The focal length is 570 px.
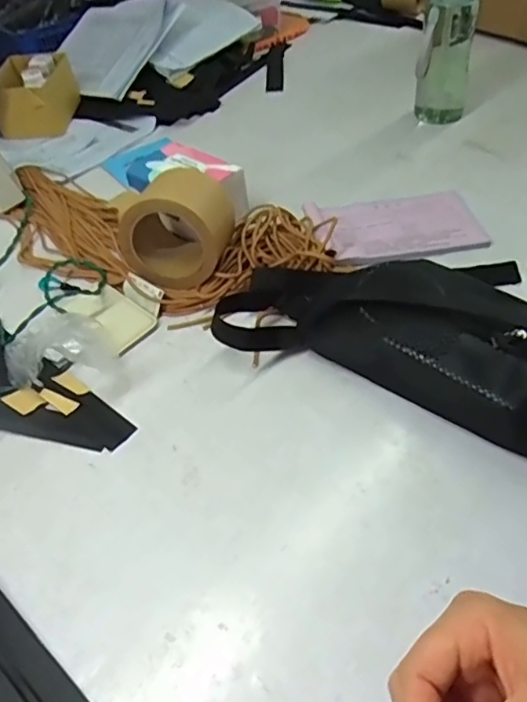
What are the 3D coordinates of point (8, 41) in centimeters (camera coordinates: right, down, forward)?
(-86.2, -104.6, 186.1)

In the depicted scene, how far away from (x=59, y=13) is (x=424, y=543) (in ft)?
6.78

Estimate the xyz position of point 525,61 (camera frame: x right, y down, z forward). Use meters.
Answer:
(0.476, -0.525, 1.001)

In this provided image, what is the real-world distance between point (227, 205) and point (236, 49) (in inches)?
21.91

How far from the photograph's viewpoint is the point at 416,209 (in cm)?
67.2

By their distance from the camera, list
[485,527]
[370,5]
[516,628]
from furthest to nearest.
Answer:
1. [370,5]
2. [485,527]
3. [516,628]

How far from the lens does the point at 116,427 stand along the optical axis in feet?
1.65

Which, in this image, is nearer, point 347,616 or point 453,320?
point 347,616

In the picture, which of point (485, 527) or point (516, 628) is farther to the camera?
point (485, 527)

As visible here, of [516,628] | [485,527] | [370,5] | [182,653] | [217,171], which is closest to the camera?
[516,628]

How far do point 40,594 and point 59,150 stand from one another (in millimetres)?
667

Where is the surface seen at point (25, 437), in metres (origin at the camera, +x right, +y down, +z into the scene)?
(-0.207, 0.075, 0.501)

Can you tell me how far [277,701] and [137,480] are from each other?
189mm

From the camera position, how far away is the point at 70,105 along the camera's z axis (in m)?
0.91

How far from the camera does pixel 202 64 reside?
3.078ft

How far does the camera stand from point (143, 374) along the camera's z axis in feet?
1.77

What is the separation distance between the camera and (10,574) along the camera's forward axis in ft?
1.38

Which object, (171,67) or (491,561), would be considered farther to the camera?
(171,67)

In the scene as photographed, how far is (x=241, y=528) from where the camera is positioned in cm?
43.4

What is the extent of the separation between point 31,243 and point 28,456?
31.6cm

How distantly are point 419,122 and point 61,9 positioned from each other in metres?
1.58

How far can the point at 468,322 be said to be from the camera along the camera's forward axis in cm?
45.1

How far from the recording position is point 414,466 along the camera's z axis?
460 millimetres
